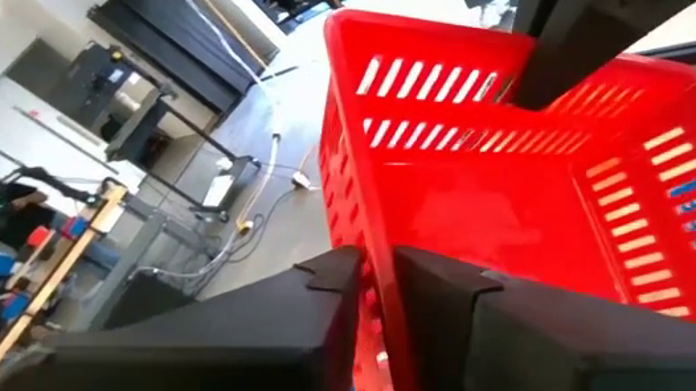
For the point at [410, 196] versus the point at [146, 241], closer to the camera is the point at [410, 196].
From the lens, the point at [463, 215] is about 7 inches away.
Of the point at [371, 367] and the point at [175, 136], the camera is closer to the point at [371, 367].
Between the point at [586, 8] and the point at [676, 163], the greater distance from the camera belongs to the point at [676, 163].
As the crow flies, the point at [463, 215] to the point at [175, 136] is 164 inches.
